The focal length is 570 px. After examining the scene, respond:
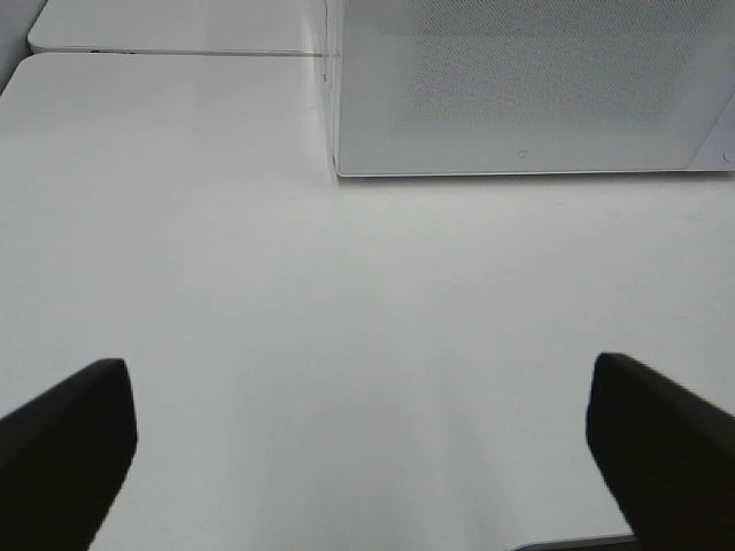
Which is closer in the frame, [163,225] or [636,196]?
[163,225]

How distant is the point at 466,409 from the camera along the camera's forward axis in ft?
1.313

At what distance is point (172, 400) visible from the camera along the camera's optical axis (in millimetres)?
392

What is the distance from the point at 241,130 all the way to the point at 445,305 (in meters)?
0.292

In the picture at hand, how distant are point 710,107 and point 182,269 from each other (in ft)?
1.604

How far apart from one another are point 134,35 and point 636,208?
0.608 m

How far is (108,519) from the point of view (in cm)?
33.9

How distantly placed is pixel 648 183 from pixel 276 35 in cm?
47.4

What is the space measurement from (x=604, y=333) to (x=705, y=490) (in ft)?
1.280

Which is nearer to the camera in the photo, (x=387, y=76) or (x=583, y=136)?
(x=387, y=76)

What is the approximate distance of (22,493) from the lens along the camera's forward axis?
0.272 feet

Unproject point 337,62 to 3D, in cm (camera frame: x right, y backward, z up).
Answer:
(-2.2, -44.9, 14.8)

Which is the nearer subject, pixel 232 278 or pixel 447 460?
pixel 447 460

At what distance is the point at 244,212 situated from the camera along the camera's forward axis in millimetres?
514

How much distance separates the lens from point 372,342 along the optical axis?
1.417 feet

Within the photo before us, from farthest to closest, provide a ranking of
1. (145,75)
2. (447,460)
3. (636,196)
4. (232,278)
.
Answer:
(145,75) → (636,196) → (232,278) → (447,460)

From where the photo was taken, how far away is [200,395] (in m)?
0.395

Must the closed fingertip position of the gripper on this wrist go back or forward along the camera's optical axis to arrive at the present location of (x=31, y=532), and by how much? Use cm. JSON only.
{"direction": "back", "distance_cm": 3.6}

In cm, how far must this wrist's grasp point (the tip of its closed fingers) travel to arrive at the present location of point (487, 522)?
27.8

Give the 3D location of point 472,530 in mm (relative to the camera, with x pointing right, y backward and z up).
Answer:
(65, -348, -171)

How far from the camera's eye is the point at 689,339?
451 mm

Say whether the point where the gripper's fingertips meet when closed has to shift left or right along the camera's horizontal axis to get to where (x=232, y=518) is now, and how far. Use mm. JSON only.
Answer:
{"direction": "left", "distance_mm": 80}

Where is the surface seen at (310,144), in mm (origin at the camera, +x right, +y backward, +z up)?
(-57, -585, 110)

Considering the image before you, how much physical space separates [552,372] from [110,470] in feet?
1.212

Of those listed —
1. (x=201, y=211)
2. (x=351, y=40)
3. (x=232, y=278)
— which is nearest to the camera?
(x=351, y=40)

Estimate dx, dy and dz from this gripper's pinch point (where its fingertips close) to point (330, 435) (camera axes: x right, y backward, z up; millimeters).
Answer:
(-24, -261, -93)

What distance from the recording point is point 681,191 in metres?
0.570
